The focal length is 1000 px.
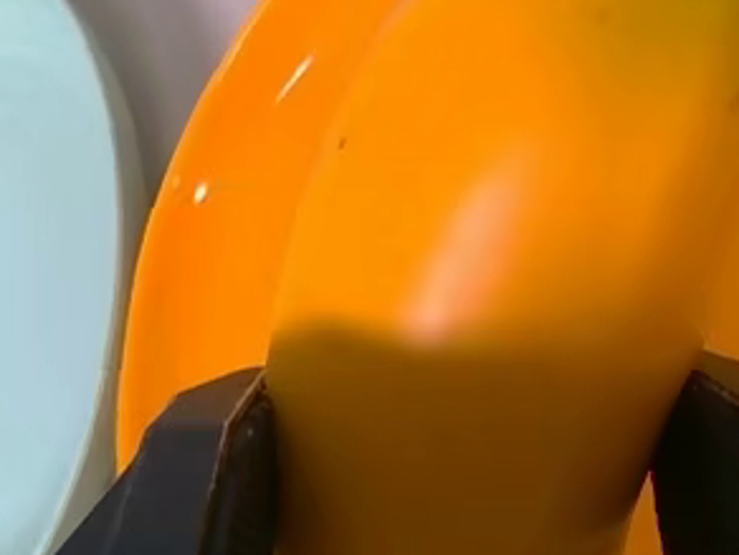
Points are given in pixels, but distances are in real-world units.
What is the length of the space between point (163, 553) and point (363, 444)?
0.023 m

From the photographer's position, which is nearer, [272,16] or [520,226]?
[520,226]

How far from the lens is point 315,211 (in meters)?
0.089

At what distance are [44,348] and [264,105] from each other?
0.089 m

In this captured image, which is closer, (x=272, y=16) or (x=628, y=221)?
(x=628, y=221)

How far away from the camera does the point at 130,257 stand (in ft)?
0.661

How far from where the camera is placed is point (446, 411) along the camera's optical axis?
80 mm

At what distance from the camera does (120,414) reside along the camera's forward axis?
18.0cm

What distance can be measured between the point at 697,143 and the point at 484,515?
0.034 metres

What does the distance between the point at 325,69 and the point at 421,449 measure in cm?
10.9

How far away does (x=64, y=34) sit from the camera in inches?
9.53

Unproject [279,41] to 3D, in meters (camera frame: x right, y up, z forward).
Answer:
(-0.016, 0.042, 0.180)

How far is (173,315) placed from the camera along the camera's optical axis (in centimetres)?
18.4

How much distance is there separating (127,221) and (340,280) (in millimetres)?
127

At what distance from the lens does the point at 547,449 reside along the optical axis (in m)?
0.080

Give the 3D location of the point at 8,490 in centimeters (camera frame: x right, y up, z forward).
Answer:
(-8.4, -5.0, 23.0)

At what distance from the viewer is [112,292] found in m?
0.220

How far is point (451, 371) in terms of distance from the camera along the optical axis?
0.080 m

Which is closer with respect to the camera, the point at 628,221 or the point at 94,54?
the point at 628,221

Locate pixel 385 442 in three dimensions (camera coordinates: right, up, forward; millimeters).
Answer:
(1, -14, 83)
